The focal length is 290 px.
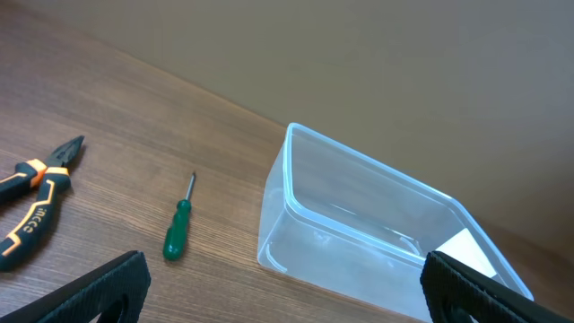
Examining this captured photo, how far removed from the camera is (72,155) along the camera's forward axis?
29.1 centimetres

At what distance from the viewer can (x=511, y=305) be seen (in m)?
0.060

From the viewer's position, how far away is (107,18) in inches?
20.80

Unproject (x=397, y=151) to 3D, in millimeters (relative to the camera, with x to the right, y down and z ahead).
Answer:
(249, -26, 663)

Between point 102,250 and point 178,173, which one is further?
point 178,173

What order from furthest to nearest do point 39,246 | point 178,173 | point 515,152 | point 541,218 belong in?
point 541,218 → point 515,152 → point 178,173 → point 39,246

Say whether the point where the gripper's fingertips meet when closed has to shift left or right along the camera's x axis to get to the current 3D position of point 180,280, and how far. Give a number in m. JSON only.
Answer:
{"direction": "left", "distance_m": 0.093}

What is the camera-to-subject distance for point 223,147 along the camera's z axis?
0.452 metres

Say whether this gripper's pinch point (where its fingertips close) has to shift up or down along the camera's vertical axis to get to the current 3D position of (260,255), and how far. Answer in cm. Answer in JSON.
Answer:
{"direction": "down", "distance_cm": 5.7}

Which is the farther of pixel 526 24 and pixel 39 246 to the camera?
pixel 526 24

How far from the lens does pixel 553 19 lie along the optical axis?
1.682 ft

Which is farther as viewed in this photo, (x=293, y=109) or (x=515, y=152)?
(x=515, y=152)

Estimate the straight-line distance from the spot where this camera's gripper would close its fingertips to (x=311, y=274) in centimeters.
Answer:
22.0

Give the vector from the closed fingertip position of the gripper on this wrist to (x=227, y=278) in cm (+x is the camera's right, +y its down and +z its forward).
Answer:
(-5.7, 7.6, 18.1)

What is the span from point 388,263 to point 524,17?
0.533m

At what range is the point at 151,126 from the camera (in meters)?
0.408

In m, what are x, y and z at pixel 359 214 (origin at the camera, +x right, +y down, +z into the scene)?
(0.110, 0.081, 0.451)

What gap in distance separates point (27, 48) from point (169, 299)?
430 mm

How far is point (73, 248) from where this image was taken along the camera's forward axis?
0.759ft

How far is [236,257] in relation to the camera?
0.301 metres

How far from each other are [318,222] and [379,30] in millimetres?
430

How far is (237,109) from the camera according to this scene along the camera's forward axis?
582 millimetres

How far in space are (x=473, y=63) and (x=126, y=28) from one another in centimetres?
66.3

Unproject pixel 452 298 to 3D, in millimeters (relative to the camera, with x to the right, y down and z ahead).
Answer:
(45, 37, 79)

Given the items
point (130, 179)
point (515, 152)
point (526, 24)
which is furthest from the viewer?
point (515, 152)

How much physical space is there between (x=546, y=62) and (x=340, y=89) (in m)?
0.394

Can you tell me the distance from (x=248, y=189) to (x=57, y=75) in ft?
1.010
